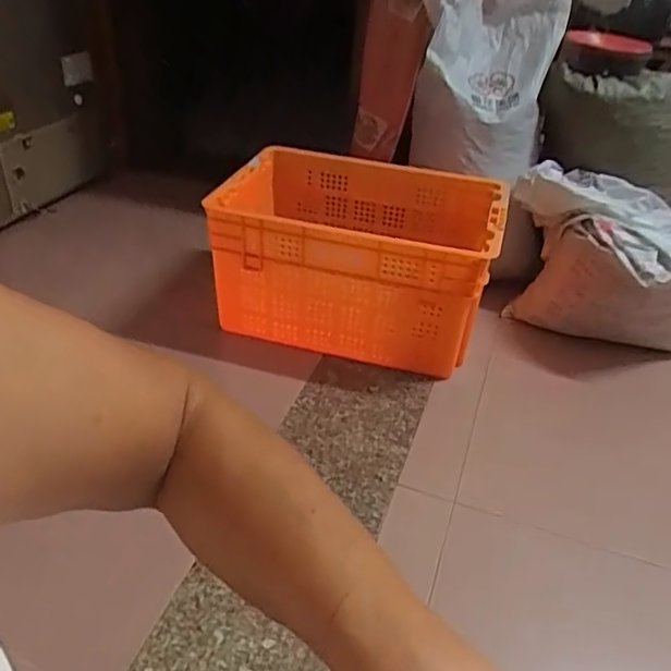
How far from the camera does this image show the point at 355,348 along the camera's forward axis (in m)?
1.384

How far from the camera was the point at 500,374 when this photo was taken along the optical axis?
1.658m

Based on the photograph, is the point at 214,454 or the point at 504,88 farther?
the point at 504,88

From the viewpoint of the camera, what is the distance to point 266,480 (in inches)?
11.55

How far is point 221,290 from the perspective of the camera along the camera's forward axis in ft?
4.539

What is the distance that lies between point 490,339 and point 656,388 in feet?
1.349

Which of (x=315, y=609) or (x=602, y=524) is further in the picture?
(x=602, y=524)

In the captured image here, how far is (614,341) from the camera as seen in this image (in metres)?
1.583

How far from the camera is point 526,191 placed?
1604mm

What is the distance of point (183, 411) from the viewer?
30.1 cm

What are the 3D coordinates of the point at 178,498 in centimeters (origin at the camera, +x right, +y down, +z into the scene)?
(-7.7, 8.0, 30.5)

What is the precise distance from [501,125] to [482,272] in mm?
563

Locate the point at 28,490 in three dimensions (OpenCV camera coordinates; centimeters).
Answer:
(-11.9, 6.0, 24.1)

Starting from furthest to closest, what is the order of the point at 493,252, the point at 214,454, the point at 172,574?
the point at 493,252 > the point at 172,574 > the point at 214,454

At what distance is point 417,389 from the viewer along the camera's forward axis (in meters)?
1.354

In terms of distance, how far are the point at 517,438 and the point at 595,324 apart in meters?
0.359

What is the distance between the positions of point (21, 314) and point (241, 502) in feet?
0.405

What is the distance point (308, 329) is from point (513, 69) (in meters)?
0.938

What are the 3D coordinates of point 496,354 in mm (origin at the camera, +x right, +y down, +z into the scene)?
(427, 51, 1656)

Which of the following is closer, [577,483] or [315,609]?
[315,609]

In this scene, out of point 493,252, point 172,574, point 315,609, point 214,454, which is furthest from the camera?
point 493,252

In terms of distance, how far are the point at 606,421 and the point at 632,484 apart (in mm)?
168

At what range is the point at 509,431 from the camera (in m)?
1.665
